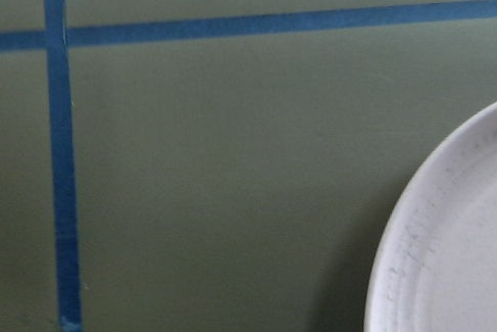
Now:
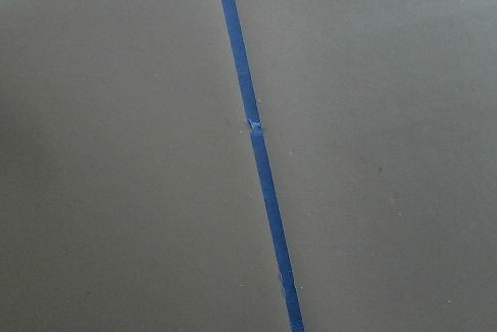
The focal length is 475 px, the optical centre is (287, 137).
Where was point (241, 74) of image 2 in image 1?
[61, 238]
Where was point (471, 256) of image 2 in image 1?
out of view
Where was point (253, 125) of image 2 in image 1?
[68, 327]
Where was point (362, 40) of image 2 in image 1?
[268, 202]
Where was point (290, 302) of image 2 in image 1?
out of view
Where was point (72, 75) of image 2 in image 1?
out of view
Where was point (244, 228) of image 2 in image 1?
out of view
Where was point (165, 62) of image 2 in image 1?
out of view
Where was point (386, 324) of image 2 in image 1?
out of view
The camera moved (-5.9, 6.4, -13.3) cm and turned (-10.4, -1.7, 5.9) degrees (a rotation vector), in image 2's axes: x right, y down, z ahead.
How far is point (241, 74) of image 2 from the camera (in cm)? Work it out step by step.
In image 1: (61, 238)
Lens distortion: small
Corrected for the turn = (61, 238) rotated by (10.4, 1.7, -5.9) degrees = (90, 171)
Disparity in x = 90 − 241 = -151 px
Pixels from centre = 90 − 287 = -197 px
Depth = (focal length × move right − pixels from centre × move ahead) ÷ disparity = (475 × (-5.9) − (-197) × (-13.3)) ÷ (-151) = (-2802.5 − 2620.1) ÷ (-151) = -5422.6 ÷ (-151) = 35.9 cm
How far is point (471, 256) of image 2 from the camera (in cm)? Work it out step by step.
In image 1: out of view, so can't triangulate
Depth ≈ 37.5 cm
